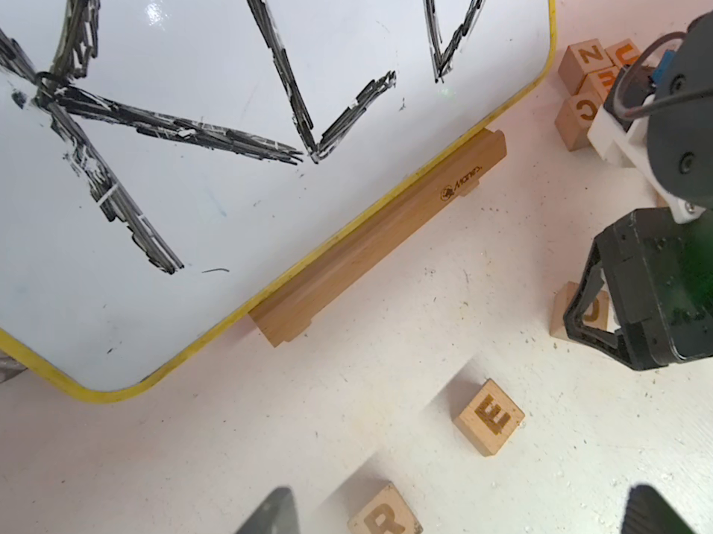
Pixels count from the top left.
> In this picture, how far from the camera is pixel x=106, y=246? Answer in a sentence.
The estimated depth of pixel x=106, y=246 from the camera is 239 millimeters.
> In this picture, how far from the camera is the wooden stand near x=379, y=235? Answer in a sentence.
The estimated depth of the wooden stand near x=379, y=235 from the camera is 305 millimeters.
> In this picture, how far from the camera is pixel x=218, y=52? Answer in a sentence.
The estimated depth of pixel x=218, y=52 from the camera is 222 millimeters.
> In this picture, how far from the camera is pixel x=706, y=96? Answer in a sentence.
The estimated depth of pixel x=706, y=96 from the camera is 126 millimeters.
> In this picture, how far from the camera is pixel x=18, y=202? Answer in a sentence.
The estimated depth of pixel x=18, y=202 from the camera is 215 millimeters.
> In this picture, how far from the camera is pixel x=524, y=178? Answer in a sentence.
The estimated depth of pixel x=524, y=178 from the camera is 372 millimeters.
